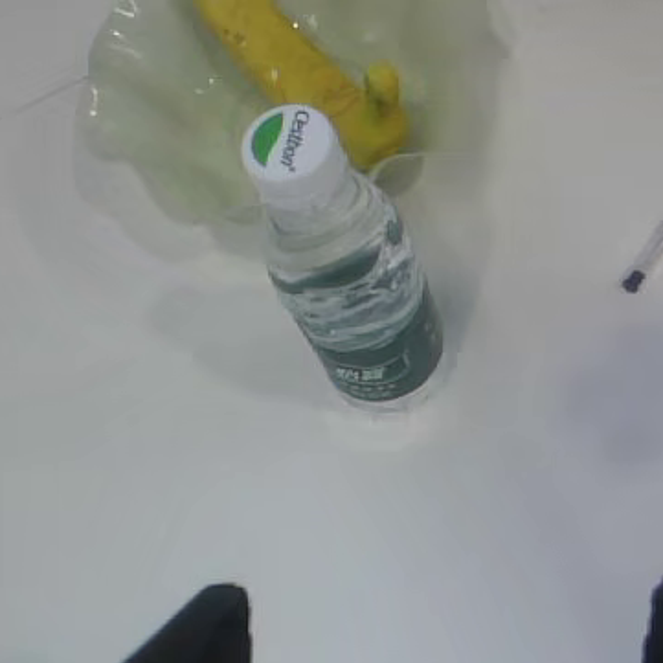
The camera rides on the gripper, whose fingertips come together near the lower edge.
From fingertips to the bottle at (344, 267), what's the distance, in millimetres?
Answer:
231 millimeters
